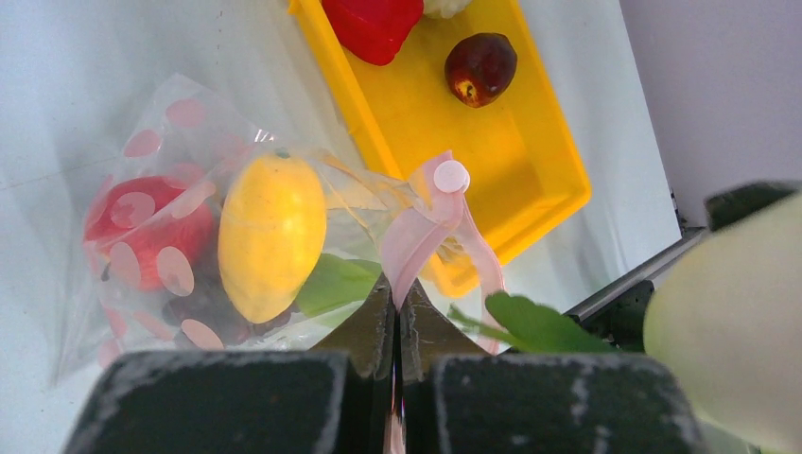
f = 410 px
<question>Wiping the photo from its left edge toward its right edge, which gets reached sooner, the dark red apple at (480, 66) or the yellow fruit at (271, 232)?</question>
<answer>the yellow fruit</answer>
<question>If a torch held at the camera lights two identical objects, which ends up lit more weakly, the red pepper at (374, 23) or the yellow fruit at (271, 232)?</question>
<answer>the red pepper</answer>
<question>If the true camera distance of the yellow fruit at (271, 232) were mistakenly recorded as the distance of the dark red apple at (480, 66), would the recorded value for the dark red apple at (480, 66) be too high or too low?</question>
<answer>too low</answer>
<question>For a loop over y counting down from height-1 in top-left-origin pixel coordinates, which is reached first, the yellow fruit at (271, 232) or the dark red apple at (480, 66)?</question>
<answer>the yellow fruit</answer>
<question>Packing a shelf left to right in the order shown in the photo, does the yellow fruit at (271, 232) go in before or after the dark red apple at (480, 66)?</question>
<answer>before</answer>
